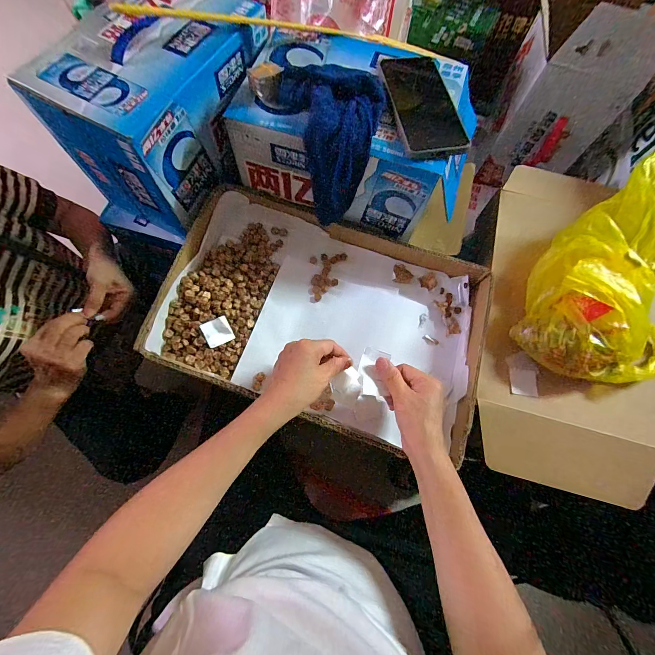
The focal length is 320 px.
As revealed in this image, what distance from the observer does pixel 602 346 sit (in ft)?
1.30

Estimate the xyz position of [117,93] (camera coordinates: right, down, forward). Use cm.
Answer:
(-23.5, -26.2, 35.8)

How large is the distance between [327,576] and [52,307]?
616 millimetres

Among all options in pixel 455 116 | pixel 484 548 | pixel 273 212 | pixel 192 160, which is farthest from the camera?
pixel 273 212

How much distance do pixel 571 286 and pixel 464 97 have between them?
294 mm

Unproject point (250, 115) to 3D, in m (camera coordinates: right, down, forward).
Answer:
(-0.093, -0.257, 0.388)

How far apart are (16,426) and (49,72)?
17.81 inches

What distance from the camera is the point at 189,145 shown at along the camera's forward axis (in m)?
0.42

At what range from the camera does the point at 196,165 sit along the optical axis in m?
0.45

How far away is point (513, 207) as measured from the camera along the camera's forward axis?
519 millimetres

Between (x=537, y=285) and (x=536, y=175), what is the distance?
223 millimetres

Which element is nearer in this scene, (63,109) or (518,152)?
(63,109)

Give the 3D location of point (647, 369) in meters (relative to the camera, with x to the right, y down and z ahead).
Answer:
(0.435, 0.057, 0.436)

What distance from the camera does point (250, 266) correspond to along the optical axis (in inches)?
19.20

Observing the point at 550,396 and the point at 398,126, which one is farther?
the point at 550,396

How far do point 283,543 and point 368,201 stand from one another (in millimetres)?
440

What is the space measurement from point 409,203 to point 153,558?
472 mm

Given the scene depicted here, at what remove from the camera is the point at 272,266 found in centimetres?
49.6

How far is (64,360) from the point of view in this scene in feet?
1.39

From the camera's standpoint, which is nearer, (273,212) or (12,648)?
(12,648)

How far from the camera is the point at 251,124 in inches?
15.38

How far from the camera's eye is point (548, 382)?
1.492ft

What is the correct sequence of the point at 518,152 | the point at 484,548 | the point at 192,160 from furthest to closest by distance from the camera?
the point at 518,152 > the point at 192,160 > the point at 484,548
